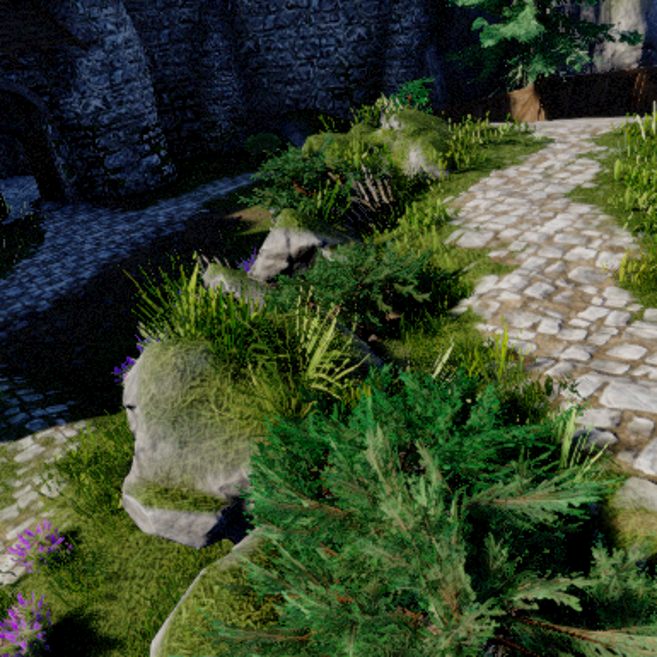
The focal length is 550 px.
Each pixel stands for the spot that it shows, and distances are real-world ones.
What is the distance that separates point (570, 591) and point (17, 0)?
22566mm

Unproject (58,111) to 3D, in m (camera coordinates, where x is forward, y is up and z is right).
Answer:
(20.04, 7.85, -9.97)

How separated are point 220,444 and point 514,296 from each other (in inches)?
144

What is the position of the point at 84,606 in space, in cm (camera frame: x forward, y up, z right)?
(453, -254, -223)

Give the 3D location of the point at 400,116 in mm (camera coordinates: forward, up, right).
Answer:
(13843, 4913, 1591)

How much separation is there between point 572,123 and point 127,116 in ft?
50.4

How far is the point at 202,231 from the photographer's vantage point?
17.0 metres

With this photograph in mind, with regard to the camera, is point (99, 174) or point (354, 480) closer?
point (354, 480)

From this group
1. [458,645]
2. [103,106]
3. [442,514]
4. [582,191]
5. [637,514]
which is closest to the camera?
[458,645]

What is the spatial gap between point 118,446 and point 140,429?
216 centimetres

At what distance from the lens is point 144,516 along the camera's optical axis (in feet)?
13.9

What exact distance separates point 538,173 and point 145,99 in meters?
16.6

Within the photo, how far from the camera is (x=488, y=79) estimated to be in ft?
77.4

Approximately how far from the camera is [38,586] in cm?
520

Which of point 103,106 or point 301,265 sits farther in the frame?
point 103,106

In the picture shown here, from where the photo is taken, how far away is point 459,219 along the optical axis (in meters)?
8.73

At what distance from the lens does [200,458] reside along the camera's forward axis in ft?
14.5

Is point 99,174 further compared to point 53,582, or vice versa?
point 99,174

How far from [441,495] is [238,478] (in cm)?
251

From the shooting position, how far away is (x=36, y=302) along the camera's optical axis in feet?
42.6

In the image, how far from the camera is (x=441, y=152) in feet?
36.7

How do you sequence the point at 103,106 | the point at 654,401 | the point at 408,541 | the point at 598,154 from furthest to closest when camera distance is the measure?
the point at 103,106 > the point at 598,154 > the point at 654,401 > the point at 408,541

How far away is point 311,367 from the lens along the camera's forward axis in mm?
4815
